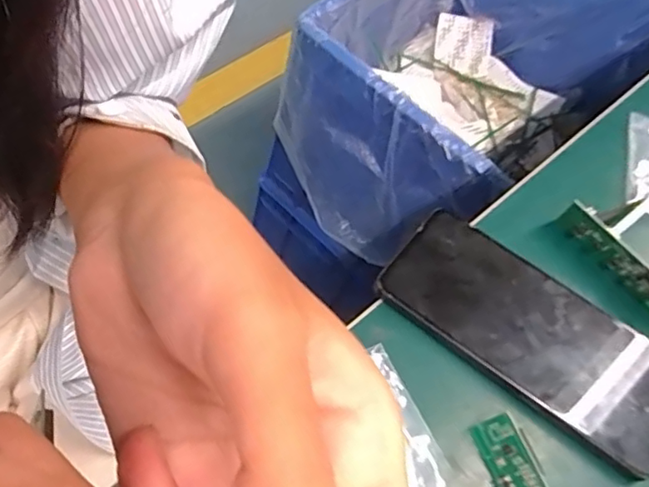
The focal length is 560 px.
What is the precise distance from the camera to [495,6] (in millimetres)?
892

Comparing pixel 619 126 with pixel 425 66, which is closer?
pixel 619 126

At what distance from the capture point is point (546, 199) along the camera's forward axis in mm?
372

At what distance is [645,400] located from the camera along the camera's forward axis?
30.4 centimetres

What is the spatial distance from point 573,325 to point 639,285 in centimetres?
5.0

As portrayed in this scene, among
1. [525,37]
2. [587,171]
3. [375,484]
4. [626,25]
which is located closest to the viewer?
[375,484]

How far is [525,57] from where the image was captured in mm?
900

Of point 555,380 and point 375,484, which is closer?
point 375,484

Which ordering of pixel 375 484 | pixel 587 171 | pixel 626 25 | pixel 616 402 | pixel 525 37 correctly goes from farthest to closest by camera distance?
1. pixel 525 37
2. pixel 626 25
3. pixel 587 171
4. pixel 616 402
5. pixel 375 484

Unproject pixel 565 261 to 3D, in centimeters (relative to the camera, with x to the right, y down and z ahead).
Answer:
(13.0, 1.3, 34.8)

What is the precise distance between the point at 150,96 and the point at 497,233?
0.206m

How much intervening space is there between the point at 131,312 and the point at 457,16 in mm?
868

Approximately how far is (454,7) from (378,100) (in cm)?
35.8

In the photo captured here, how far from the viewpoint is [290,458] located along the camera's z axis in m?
0.096

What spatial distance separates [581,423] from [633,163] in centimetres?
18.7

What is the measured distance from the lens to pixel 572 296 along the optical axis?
1.072 feet

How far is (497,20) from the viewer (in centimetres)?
89.7

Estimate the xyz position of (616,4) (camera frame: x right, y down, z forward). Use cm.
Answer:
(34.1, -28.4, 79.8)

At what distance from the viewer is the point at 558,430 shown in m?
0.293

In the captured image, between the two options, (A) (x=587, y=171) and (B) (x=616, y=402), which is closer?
(B) (x=616, y=402)

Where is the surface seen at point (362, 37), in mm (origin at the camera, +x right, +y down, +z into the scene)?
(37, -251, 746)

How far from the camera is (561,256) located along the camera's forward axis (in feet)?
1.144

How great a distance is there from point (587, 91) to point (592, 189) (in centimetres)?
53.4
